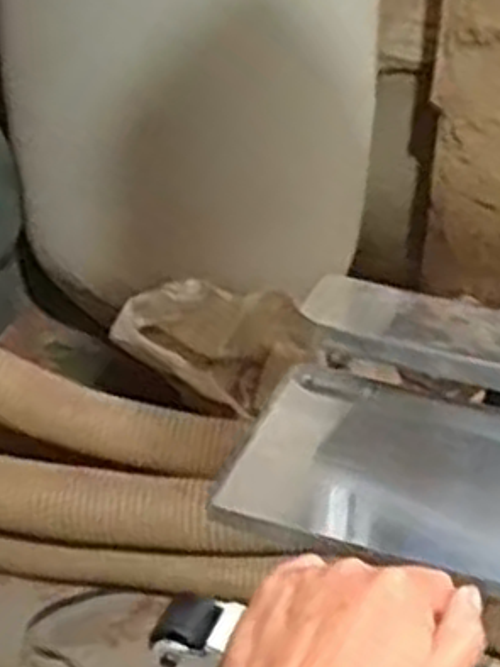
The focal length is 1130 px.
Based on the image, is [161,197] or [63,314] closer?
[161,197]

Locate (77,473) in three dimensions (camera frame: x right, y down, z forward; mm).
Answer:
(-268, 220, 1804)

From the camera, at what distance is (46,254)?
6.606ft

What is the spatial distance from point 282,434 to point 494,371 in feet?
1.150

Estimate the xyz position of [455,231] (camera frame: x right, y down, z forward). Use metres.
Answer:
(0.399, -0.200, 2.190)

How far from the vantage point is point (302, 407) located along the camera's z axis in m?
0.944

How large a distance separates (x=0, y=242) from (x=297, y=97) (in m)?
0.608

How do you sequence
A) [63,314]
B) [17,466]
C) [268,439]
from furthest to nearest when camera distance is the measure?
1. [63,314]
2. [17,466]
3. [268,439]

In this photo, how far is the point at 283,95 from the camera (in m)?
1.882

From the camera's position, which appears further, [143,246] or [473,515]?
[143,246]

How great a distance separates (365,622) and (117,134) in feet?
5.045

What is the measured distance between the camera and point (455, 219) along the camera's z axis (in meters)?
2.178

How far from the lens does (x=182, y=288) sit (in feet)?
5.948

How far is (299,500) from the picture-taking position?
0.962 m

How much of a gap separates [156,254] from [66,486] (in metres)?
0.441

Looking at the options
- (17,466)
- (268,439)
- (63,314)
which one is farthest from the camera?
(63,314)

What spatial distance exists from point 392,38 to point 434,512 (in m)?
1.481

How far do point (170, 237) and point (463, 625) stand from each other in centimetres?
155.6

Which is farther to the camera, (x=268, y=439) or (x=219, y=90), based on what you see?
(x=219, y=90)

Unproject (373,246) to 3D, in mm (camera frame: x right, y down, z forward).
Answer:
(275, -193, 2517)

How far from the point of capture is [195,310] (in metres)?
1.821

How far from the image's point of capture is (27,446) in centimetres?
192.8

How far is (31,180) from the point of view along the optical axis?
6.529 feet
